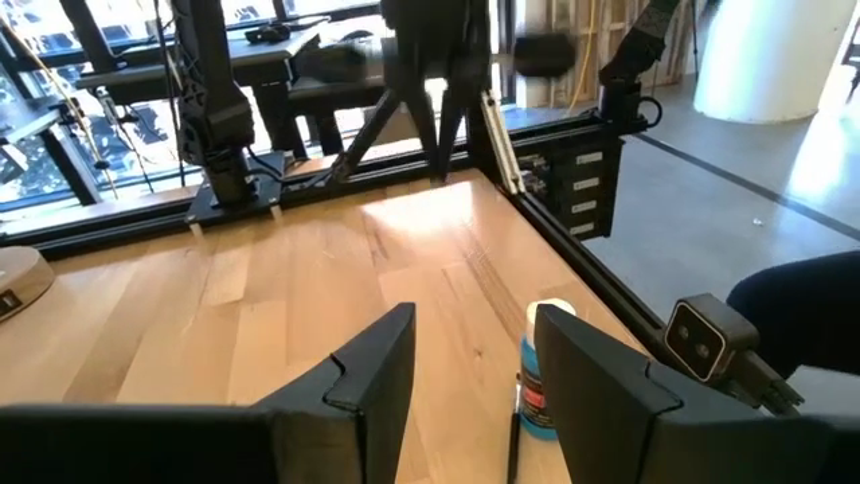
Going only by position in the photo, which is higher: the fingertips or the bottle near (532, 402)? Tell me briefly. In the photo, the fingertips appear higher than the bottle near (532, 402).
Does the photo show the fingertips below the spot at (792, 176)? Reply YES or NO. YES.
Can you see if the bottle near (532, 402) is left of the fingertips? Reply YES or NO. NO.
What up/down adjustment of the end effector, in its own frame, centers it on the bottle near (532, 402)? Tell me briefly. Go 5.2in down.
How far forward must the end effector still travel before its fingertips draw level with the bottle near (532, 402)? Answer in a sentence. Along where the gripper points, the separation between its tips and the bottle near (532, 402) is 5.1in.
